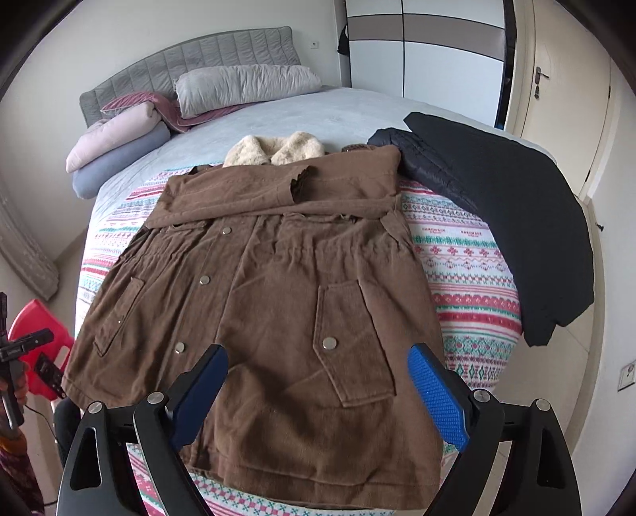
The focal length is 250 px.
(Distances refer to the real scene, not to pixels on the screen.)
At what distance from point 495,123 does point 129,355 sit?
7.419 ft

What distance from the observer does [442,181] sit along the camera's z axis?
0.409 m

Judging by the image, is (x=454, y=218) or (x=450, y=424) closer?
(x=450, y=424)

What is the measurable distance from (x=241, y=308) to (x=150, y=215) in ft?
1.257

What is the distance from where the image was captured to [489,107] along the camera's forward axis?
45.61 inches

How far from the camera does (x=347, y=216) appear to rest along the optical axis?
1.227 ft

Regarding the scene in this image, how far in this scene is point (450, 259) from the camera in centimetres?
32.4

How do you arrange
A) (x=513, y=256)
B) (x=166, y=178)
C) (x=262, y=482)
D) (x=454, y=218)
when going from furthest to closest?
(x=166, y=178), (x=454, y=218), (x=513, y=256), (x=262, y=482)

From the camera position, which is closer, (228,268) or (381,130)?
(228,268)

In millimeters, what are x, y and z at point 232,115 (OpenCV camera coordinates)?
(-491, -926, 1109)

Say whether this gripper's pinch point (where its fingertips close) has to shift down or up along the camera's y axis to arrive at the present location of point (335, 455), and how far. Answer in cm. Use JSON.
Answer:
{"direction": "down", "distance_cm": 11.1}

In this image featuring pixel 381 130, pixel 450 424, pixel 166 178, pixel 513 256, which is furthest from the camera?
pixel 166 178

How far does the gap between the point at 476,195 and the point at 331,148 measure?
16.41 inches

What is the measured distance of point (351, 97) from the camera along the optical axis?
1.100 m

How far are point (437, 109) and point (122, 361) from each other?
1520 mm

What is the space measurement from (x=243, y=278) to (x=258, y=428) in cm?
20.1

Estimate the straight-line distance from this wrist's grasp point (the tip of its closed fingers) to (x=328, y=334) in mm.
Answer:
129

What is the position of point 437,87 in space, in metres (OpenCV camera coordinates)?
(0.975, -1.558, 1.369)

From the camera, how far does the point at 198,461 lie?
173 millimetres

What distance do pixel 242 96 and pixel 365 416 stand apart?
1.584 metres

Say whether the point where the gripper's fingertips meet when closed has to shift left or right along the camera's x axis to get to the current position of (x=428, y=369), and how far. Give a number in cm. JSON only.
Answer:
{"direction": "right", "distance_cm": 4.3}

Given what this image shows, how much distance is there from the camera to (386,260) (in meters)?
0.305

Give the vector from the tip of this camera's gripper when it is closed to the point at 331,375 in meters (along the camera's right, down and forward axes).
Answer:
(0.011, 0.057, 0.093)

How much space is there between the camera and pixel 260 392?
0.200 meters

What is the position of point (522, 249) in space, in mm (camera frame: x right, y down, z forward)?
(300, -42, 266)

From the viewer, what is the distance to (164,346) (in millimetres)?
264
